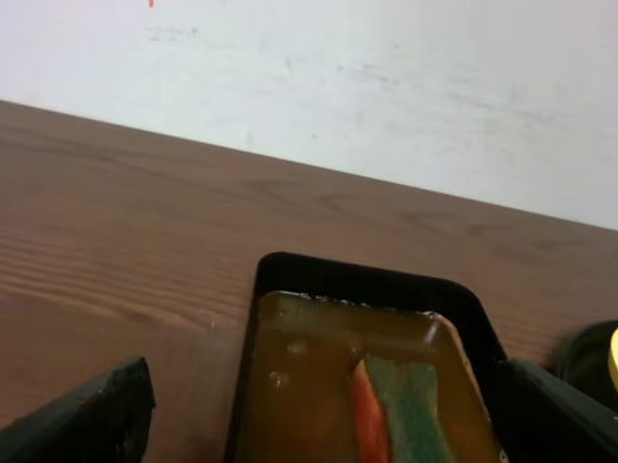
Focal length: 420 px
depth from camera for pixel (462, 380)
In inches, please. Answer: 12.3 inches.
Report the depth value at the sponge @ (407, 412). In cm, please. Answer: 24.5 centimeters.
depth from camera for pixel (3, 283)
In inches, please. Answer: 12.0 inches.
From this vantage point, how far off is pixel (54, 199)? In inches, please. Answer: 15.9 inches.
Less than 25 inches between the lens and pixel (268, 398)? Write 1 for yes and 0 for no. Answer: 1
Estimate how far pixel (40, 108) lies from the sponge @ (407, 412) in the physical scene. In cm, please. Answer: 58.5 centimeters.
